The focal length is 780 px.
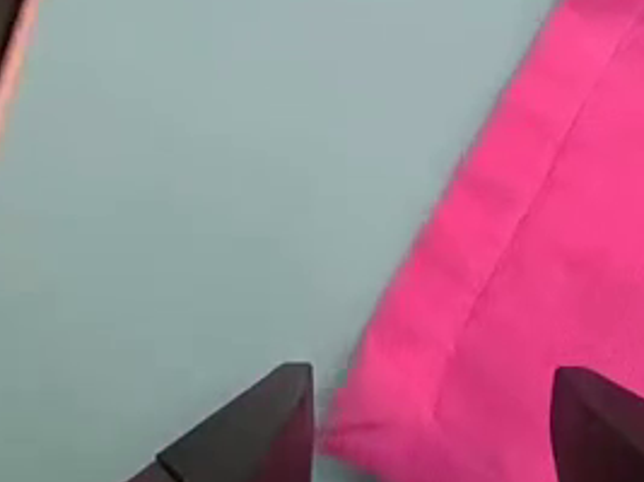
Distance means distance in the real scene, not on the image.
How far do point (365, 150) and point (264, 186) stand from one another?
0.019 m

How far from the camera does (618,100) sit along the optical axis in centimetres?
14.5

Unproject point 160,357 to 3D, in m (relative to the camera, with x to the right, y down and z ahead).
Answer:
(-0.025, 0.018, 0.122)

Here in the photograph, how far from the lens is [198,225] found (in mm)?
129

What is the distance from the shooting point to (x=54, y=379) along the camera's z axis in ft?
0.393

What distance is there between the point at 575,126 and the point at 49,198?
0.092 m

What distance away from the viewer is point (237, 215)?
13.0 centimetres

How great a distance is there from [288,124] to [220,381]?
4.5 centimetres

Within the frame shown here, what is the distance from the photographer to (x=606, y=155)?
0.462ft

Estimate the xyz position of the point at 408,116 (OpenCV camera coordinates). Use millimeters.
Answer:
(15, -22, 138)

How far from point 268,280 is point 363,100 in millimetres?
37

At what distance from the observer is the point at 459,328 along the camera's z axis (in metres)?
0.129

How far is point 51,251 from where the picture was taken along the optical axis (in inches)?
4.92

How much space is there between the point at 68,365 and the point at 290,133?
0.052m

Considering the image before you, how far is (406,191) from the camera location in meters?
0.134

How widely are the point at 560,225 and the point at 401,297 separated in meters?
0.032

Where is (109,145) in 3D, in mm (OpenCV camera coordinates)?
(-35, -16, 131)

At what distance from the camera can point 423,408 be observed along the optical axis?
0.406ft
